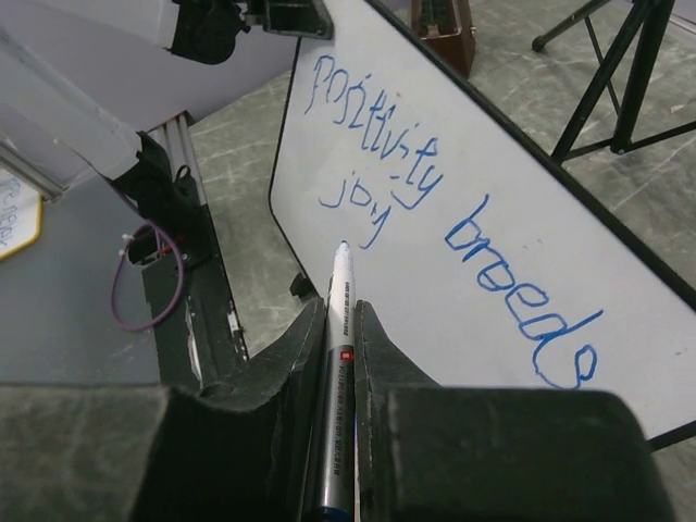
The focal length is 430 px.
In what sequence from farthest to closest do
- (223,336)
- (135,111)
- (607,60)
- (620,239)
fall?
(135,111), (223,336), (607,60), (620,239)

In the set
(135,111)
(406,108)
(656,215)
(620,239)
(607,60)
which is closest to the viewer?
(620,239)

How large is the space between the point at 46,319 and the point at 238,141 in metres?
0.42

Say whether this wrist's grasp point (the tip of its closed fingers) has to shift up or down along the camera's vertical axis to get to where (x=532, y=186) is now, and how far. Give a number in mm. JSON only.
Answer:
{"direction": "up", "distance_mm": 60}

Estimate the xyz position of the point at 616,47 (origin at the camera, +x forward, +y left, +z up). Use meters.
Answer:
(0.354, -0.218, 0.177)

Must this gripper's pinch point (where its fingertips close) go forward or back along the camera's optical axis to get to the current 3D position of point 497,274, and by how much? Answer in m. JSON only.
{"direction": "forward", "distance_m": 0.127}

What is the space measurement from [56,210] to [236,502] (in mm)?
960

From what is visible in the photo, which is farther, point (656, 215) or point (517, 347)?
point (656, 215)

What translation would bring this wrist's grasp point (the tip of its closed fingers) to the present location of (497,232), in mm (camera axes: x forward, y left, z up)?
(121, -95, 35)

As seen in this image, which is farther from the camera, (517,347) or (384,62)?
(384,62)

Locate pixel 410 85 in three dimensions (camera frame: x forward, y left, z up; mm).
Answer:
(307, -39, 125)

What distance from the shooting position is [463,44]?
623 millimetres

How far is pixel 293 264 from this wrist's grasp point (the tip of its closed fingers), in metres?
0.44

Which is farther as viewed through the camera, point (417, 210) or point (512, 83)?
point (512, 83)

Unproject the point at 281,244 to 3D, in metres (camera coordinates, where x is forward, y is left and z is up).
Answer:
(0.605, 0.107, 0.021)

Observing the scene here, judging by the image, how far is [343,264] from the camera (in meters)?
0.17

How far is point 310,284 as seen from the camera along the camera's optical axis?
536 millimetres

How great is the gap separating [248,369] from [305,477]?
1.01 inches

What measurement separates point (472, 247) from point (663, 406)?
136 mm

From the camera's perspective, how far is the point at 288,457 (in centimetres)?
7.5

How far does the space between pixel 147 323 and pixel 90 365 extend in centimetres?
9.8

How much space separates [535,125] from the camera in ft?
1.89

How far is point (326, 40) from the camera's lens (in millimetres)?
374

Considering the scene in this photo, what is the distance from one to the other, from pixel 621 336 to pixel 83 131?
1.850ft

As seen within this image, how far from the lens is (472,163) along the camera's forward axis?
27.6 cm

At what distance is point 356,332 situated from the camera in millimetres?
121

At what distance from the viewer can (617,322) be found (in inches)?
8.64
